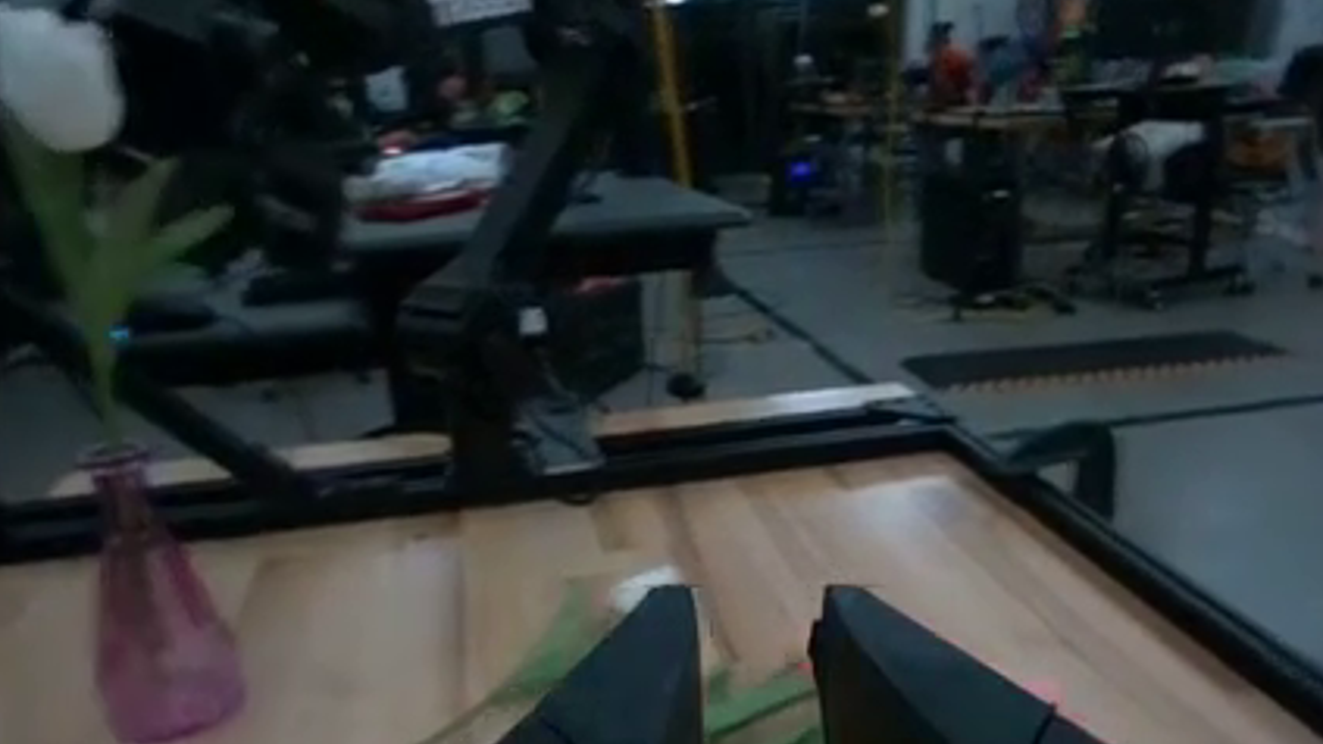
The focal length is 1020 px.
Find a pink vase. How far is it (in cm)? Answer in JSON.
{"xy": [170, 673], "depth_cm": 49.4}
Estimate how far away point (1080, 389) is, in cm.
337.2
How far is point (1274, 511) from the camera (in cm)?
249.8
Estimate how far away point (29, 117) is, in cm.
37.6
